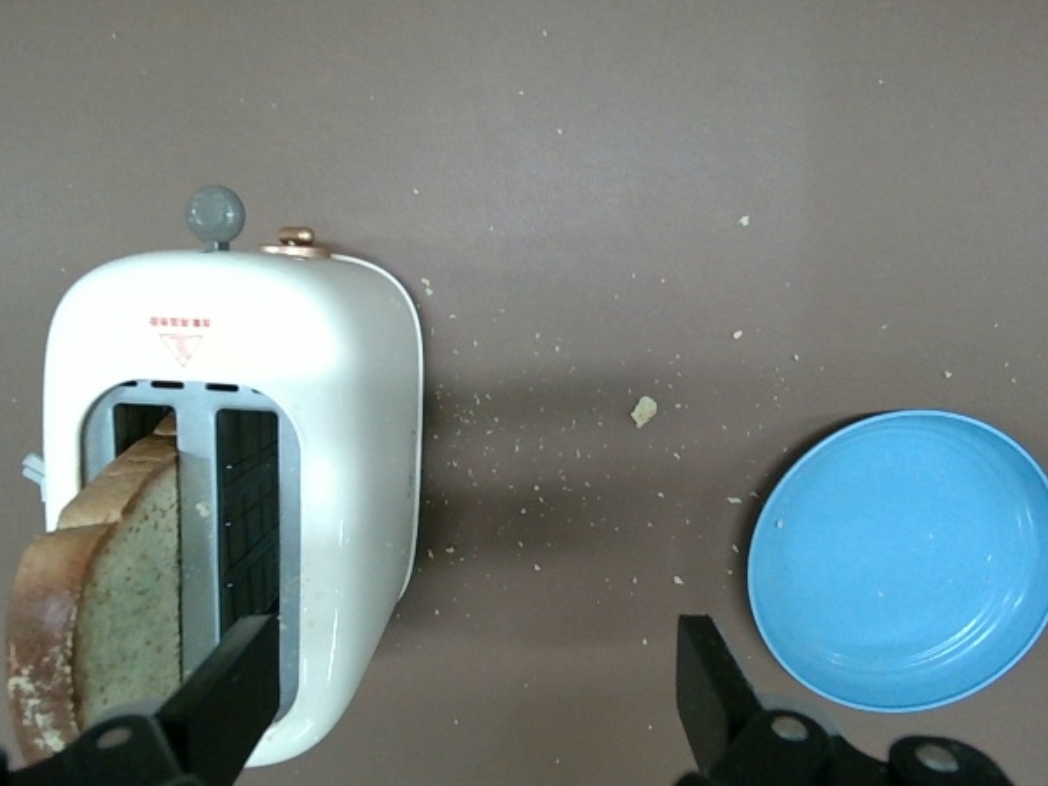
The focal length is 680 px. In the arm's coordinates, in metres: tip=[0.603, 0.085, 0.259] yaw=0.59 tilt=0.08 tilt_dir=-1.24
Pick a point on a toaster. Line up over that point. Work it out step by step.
Toaster: at (282, 350)
Spot straight below the gripper: (515, 404)
Gap right in the picture ≈ -0.084 m
Gap up in the picture ≈ 0.056 m
Picture right, in the arm's axes = (cos(yaw), sin(yaw)) = (cos(0.59), sin(0.59)) = (0.831, 0.556)
Picture up, in the arm's axes = (-sin(yaw), cos(yaw)) = (-0.556, 0.831)
Move = gap right · picture right + gap up · picture up = -0.084 · (0.831, 0.556) + 0.056 · (-0.556, 0.831) = (-0.101, 0.000) m
Goal = tip + move = (0.603, 0.085) + (-0.101, 0.000) = (0.502, 0.085) m
Length of the move = √((-0.101)² + 0.000²) = 0.101 m
Lined up already (within 0.02 m)? 0.101 ≥ 0.02, so no
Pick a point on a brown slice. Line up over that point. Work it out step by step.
Brown slice: at (95, 589)
Spot straight below the gripper: (515, 404)
Gap right in the picture ≈ -0.128 m
Gap up in the picture ≈ -0.013 m
Picture right, in the arm's axes = (cos(yaw), sin(yaw)) = (cos(0.59), sin(0.59)) = (0.831, 0.556)
Picture up, in the arm's axes = (-sin(yaw), cos(yaw)) = (-0.556, 0.831)
Move = gap right · picture right + gap up · picture up = -0.128 · (0.831, 0.556) + (-0.013) · (-0.556, 0.831) = (-0.099, -0.082) m
Goal = tip + move = (0.603, 0.085) + (-0.099, -0.082) = (0.504, 0.003) m
Length of the move = √((-0.099)² + (-0.082)²) = 0.129 m
Lined up already (within 0.02 m)? 0.129 ≥ 0.02, so no
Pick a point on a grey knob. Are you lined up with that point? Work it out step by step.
Grey knob: at (215, 210)
Spot straight below the gripper: (515, 404)
Gap right in the picture ≈ -0.114 m
Gap up in the picture ≈ 0.111 m
Picture right, in the arm's axes = (cos(yaw), sin(yaw)) = (cos(0.59), sin(0.59)) = (0.831, 0.556)
Picture up, in the arm's axes = (-sin(yaw), cos(yaw)) = (-0.556, 0.831)
Move = gap right · picture right + gap up · picture up = -0.114 · (0.831, 0.556) + 0.111 · (-0.556, 0.831) = (-0.156, 0.029) m
Goal = tip + move = (0.603, 0.085) + (-0.156, 0.029) = (0.447, 0.114) m
Length of the move = √((-0.156)² + 0.029²) = 0.159 m
Lined up (within 0.02 m)? 0.159 ≥ 0.02, so no
